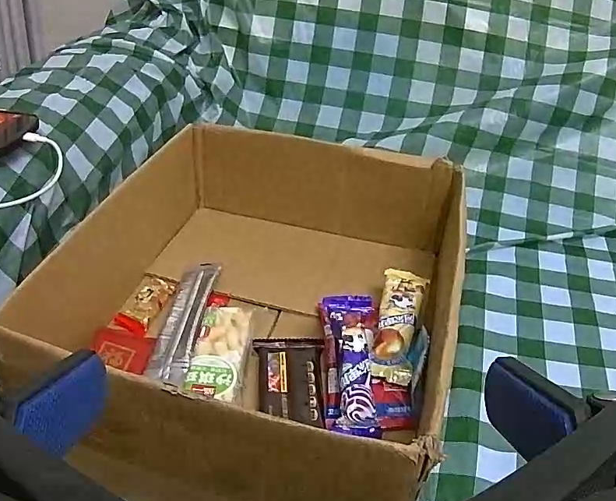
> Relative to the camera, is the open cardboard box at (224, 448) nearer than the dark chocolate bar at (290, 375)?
yes
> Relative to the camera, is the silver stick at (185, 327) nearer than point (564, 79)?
yes
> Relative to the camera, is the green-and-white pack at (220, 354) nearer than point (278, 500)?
no
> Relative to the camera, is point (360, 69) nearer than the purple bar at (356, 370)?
no
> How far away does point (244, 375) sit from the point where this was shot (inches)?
It's about 16.4 inches away.
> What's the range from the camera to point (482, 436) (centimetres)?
It's roughly 42.2 centimetres from the lens.
